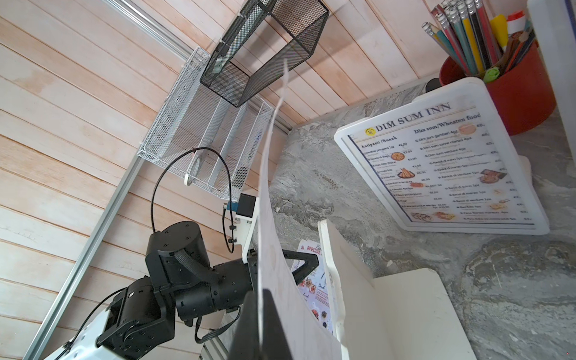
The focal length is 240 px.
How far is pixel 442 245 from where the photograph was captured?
40.3 centimetres

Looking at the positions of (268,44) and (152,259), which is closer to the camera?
(152,259)

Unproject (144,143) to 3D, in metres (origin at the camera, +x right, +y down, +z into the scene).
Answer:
(-0.404, -0.097, 0.615)

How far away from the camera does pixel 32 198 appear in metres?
0.530

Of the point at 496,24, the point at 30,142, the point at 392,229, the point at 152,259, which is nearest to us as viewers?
the point at 152,259

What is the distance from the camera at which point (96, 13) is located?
611mm

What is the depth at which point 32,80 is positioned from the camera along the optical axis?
1.748 feet

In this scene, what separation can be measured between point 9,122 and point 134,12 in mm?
438

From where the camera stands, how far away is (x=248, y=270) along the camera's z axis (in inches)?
12.93

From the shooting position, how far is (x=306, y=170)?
0.752 meters

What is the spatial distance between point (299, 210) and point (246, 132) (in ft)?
0.989

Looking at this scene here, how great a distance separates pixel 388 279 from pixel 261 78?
0.502 m

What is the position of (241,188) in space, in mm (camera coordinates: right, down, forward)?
(-154, 24, 738)

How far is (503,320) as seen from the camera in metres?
0.324

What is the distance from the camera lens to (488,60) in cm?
35.3

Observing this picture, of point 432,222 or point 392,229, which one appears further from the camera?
point 392,229

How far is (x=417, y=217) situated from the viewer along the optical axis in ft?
1.342

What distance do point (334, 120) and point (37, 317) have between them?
0.937 m

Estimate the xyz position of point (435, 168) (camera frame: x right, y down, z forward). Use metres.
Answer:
(0.184, -0.014, 0.324)

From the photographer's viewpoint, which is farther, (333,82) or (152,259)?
(333,82)

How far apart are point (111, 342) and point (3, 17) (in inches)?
31.45

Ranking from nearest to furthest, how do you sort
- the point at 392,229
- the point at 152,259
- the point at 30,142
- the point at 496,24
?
1. the point at 152,259
2. the point at 496,24
3. the point at 392,229
4. the point at 30,142

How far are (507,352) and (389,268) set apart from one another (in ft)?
0.522
